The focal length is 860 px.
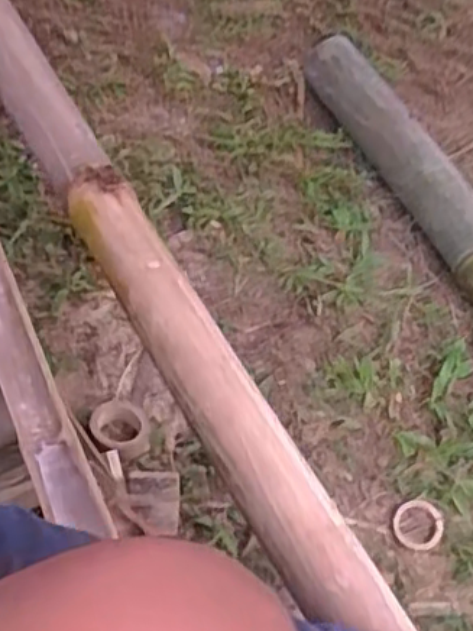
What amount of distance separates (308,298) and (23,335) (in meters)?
0.308

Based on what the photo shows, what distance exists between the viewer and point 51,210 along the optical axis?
0.904m

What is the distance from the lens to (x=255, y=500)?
0.554 metres

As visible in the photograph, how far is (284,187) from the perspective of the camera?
94.8 centimetres

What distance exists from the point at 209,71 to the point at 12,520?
2.481ft

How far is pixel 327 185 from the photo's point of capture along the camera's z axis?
0.949 metres

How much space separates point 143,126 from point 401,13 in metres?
0.412

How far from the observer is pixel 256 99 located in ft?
3.307

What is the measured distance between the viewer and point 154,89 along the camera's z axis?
993 millimetres

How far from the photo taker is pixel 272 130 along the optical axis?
38.77 inches

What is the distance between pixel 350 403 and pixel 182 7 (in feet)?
1.847

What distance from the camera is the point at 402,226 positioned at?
3.070 feet

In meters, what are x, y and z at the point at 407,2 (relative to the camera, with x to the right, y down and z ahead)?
(0.226, -0.413, 1.173)

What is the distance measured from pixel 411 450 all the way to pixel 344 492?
0.074 m

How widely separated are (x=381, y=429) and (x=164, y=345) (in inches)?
10.19

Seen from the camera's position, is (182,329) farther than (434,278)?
No

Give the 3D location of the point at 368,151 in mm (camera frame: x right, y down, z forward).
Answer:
(146, -181, 971)

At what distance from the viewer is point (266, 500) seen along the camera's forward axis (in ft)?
1.803

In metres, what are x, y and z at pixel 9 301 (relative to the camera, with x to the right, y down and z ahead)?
(-0.188, -0.011, 0.710)

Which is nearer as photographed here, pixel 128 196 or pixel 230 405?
pixel 230 405

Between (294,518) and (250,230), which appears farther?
(250,230)

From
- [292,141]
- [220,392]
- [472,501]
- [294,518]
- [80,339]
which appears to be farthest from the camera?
[292,141]

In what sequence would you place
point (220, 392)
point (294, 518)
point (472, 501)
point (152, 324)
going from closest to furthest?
1. point (294, 518)
2. point (220, 392)
3. point (152, 324)
4. point (472, 501)
